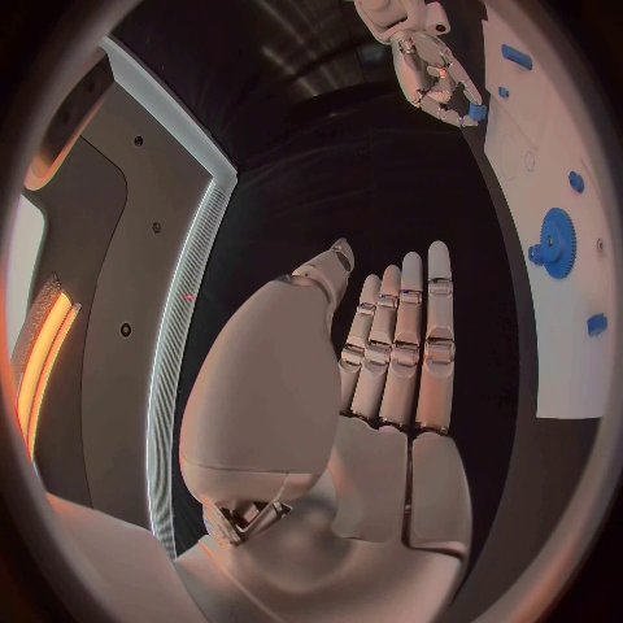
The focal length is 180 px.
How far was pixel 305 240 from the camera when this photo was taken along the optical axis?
0.880 m

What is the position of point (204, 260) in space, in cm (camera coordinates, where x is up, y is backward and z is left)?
(33.8, -127.7, 90.6)

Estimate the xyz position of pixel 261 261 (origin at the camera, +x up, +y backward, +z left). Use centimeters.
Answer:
(23.1, -98.6, 30.3)

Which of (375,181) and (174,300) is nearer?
(375,181)

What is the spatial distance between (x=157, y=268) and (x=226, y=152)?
3.474 ft

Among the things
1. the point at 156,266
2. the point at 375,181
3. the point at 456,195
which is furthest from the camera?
the point at 156,266

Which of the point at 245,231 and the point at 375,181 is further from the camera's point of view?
the point at 245,231

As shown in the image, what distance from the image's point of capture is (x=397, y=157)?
77.7cm

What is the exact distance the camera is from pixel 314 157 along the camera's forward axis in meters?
1.044

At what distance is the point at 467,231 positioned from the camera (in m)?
0.546

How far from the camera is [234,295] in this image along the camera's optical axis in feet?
3.356

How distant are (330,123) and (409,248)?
1123mm

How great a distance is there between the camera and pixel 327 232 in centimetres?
83.2

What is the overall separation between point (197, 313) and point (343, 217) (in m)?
1.153

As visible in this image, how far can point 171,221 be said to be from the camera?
1.095 metres

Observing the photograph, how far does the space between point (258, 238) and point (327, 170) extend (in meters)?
0.547

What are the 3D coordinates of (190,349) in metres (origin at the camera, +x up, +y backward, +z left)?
(-0.232, -1.120, 0.926)

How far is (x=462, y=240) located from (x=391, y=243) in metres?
0.314

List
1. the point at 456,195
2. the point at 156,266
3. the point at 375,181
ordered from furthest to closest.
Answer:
1. the point at 156,266
2. the point at 375,181
3. the point at 456,195

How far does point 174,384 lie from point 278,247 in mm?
1101

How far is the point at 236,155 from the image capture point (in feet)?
4.432

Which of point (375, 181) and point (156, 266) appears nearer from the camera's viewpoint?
point (375, 181)

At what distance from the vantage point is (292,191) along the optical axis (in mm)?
1032
